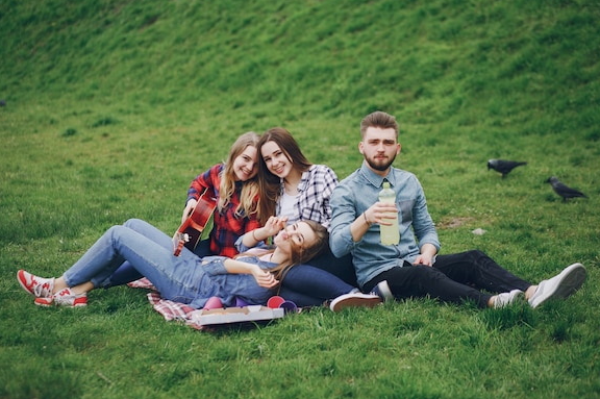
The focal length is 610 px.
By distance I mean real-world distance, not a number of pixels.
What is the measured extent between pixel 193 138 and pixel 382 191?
1030 centimetres

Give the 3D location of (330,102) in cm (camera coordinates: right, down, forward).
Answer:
(82, -258, 1619)

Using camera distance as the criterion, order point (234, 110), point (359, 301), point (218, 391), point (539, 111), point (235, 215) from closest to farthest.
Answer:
point (218, 391)
point (359, 301)
point (235, 215)
point (539, 111)
point (234, 110)

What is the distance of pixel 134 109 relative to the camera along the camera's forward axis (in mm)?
18262

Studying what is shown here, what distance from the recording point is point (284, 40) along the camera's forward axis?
19258 millimetres

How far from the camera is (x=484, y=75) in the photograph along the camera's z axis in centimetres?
1489

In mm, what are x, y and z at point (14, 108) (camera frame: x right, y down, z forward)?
(-9204, -2918, 19611)

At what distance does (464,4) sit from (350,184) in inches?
518

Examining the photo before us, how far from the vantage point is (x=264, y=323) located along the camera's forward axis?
5.33 metres

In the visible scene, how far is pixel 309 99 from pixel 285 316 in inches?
466

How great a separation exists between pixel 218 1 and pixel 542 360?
67.1 ft

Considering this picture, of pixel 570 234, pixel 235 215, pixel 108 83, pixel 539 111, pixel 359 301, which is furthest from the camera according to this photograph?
pixel 108 83

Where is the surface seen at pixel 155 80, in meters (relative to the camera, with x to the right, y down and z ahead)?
(-4.75, -3.91, 20.05)

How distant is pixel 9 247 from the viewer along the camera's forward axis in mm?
7432

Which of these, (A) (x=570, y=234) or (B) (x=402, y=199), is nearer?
(B) (x=402, y=199)

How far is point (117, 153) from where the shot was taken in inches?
544

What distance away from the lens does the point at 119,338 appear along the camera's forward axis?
506 centimetres

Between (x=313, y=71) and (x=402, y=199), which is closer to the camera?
(x=402, y=199)

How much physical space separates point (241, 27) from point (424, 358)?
17988 mm

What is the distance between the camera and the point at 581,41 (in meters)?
14.5

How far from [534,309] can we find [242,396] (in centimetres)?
253

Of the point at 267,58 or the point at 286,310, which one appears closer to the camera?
the point at 286,310

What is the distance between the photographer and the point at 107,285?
6.19 m
